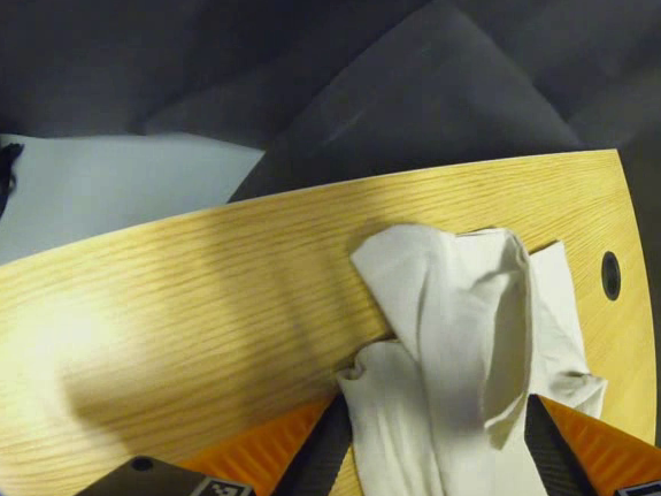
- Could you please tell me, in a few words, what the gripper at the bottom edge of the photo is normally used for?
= Grasping and holding objects
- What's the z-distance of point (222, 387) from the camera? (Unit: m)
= 0.129
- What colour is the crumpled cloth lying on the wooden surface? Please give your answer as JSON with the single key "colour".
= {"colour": "white"}
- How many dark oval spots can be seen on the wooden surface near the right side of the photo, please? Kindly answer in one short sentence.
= There is one dark oval spot.
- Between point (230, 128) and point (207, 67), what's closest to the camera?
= point (207, 67)
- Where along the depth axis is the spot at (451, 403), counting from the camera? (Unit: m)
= 0.142
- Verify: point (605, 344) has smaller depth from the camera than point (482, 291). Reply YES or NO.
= NO
